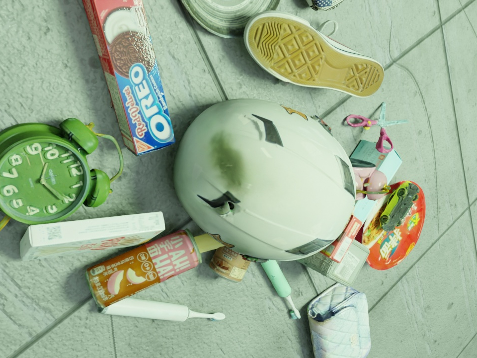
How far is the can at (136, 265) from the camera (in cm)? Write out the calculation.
Edge pixels: (90, 292), (195, 243)
Physical span across the view ~ 15.9 cm
Span in the image = sqrt((195 - 90)**2 + (292 - 243)**2) = 116 px
Focal length ~ 460 px
Distance = focal length * physical span / span in the image = 460 * 15.9 / 116 = 63.1 cm
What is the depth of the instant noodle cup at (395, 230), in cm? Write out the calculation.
Edge pixels: (419, 186), (370, 267)
Physical span across the view ~ 19.4 cm
Span in the image = sqrt((419 - 370)**2 + (267 - 186)**2) = 95 px
Distance = focal length * physical span / span in the image = 460 * 19.4 / 95 = 93.9 cm
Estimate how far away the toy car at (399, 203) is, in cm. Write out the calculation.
Edge pixels: (410, 181), (386, 231)
Physical span across the view ~ 10.6 cm
Span in the image = sqrt((410 - 386)**2 + (231 - 181)**2) = 55 px
Distance = focal length * physical span / span in the image = 460 * 10.6 / 55 = 88.7 cm
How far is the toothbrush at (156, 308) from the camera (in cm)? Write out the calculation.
Edge pixels: (109, 305), (225, 316)
Physical span across the view ~ 17.9 cm
Span in the image = sqrt((225 - 109)**2 + (316 - 305)**2) = 117 px
Distance = focal length * physical span / span in the image = 460 * 17.9 / 117 = 70.4 cm
